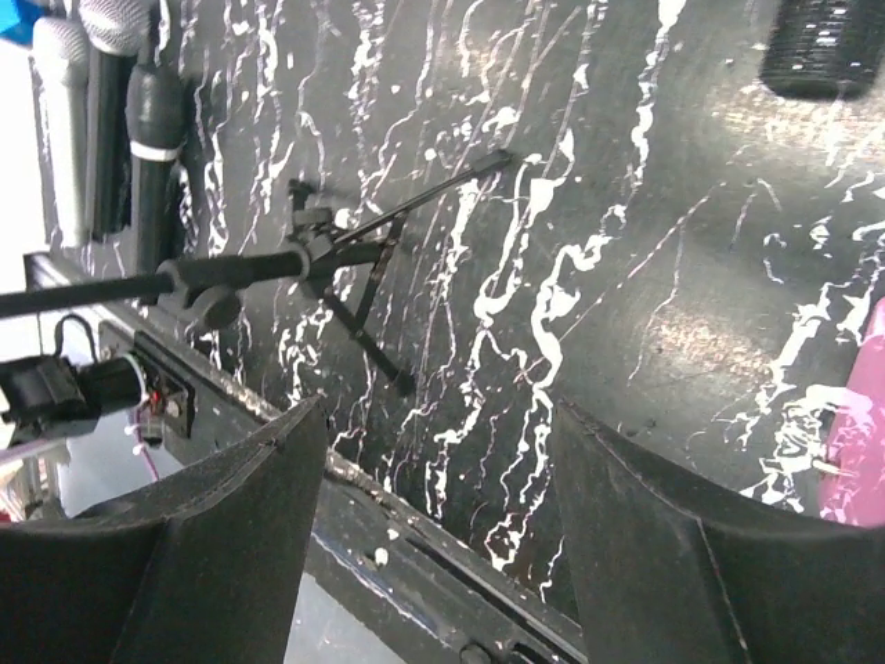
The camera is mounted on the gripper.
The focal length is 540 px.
The tripod stand @ (201, 287): left or right of the hand?
Left.

fingertips to the tripod stand @ (201, 287), forward component along the tool axis only? Measure in cm.
9.2 cm.

